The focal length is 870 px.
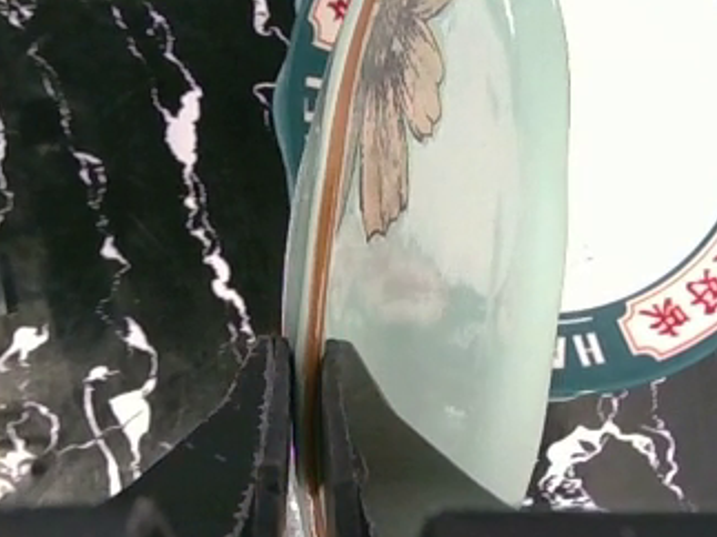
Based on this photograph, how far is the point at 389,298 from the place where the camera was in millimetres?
177

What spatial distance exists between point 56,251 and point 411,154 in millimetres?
193

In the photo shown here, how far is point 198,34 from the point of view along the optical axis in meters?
0.32

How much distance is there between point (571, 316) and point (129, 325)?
165mm

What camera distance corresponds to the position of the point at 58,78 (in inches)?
12.44

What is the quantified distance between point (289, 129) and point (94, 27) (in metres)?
0.09

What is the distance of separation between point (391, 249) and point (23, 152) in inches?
7.77

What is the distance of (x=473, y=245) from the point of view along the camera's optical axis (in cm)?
19.6

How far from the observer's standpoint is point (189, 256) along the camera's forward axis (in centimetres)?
32.7

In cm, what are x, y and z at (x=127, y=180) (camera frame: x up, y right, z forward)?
(3.3, -8.7, 32.2)

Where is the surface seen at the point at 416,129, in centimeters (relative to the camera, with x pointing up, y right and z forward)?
(2.8, 1.1, 17.4)

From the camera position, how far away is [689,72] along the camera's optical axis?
12.81 inches

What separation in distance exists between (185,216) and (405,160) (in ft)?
0.56

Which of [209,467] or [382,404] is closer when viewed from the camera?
[209,467]

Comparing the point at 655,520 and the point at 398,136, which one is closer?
the point at 655,520

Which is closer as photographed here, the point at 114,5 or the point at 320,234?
the point at 320,234

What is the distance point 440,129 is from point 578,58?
6.52 inches

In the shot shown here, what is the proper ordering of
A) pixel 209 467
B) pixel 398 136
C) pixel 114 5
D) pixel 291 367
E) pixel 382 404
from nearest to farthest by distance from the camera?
pixel 209 467 < pixel 382 404 < pixel 291 367 < pixel 398 136 < pixel 114 5

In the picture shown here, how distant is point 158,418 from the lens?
331mm

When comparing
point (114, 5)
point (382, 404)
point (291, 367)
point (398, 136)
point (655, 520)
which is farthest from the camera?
point (114, 5)

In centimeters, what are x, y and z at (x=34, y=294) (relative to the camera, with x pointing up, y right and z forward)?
(-1.0, -12.2, 32.2)

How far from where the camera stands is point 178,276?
1.074ft

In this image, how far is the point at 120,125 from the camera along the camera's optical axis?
0.32 meters
